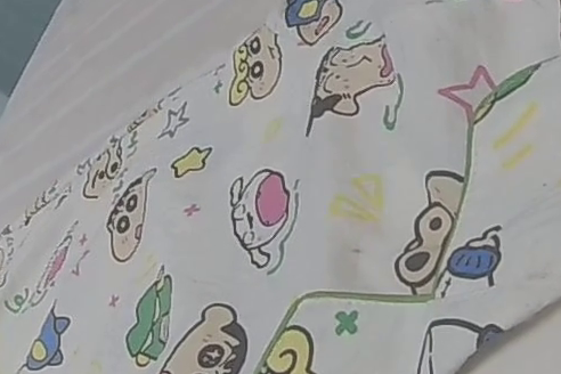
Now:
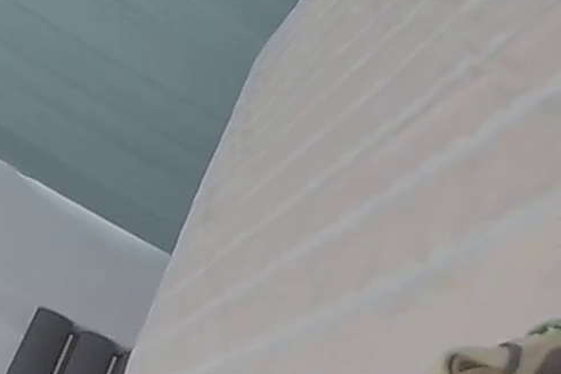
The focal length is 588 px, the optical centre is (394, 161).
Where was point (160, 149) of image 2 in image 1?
out of view
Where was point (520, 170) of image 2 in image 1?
out of view
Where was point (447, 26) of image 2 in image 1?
out of view
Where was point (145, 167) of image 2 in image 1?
out of view
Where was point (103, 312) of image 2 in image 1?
out of view
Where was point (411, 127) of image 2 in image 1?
out of view
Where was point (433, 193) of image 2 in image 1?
out of view
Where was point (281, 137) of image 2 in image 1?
out of view
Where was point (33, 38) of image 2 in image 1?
out of view
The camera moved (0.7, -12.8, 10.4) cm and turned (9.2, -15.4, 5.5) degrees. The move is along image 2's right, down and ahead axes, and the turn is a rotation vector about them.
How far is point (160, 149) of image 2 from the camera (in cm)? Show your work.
In image 1: out of view, so can't triangulate
Depth ~ 197.7 cm
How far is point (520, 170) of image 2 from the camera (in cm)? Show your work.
In image 1: out of view, so can't triangulate
Depth ~ 28.5 cm
